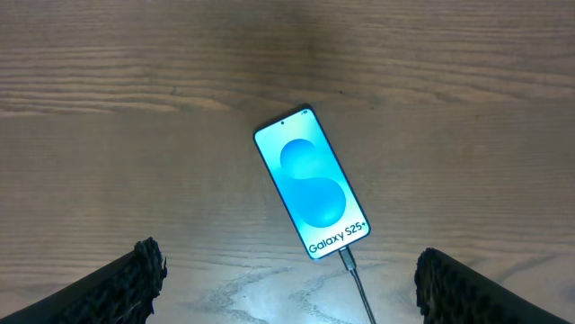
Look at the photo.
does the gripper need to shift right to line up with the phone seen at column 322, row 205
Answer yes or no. yes
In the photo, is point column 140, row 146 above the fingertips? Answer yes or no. yes
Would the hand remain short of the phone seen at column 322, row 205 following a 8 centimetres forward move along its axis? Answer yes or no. yes
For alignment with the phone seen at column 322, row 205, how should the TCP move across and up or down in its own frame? right: 3.5 centimetres, down: 11.2 centimetres
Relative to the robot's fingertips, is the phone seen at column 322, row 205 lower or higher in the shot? higher
